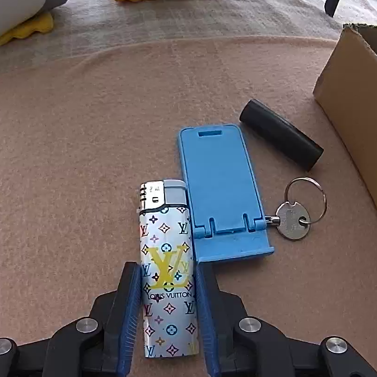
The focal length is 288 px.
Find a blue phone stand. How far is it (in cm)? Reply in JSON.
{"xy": [221, 190], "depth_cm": 13.6}
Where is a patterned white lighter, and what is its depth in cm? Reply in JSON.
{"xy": [167, 260], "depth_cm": 11.6}
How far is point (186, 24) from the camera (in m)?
0.213
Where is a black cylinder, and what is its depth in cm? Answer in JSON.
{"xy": [281, 141], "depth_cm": 14.9}
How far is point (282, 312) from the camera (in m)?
0.120
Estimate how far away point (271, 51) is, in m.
0.199
